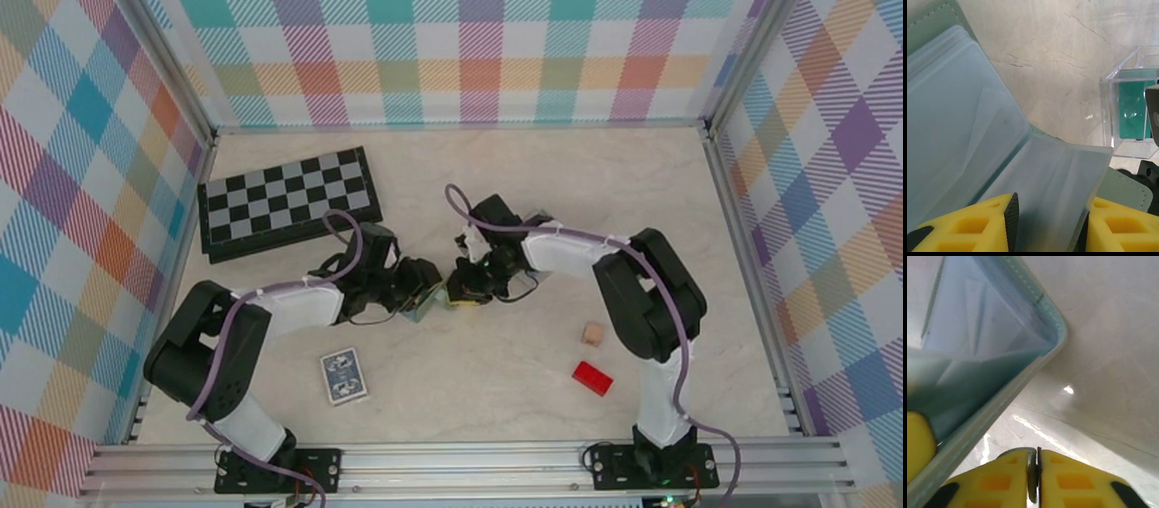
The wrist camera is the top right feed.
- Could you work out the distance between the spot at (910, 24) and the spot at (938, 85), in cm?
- 2.4 centimeters
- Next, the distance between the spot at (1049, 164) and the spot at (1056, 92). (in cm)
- 6.8 centimeters
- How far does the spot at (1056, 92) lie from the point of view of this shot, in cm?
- 15.3 centimeters
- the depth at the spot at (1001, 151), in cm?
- 11.9 centimeters
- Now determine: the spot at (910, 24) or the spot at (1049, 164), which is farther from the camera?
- the spot at (1049, 164)
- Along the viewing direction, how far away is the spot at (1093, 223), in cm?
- 6.3 centimeters
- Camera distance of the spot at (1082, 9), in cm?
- 15.0 centimeters
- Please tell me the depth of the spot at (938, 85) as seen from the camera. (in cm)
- 9.0 centimeters
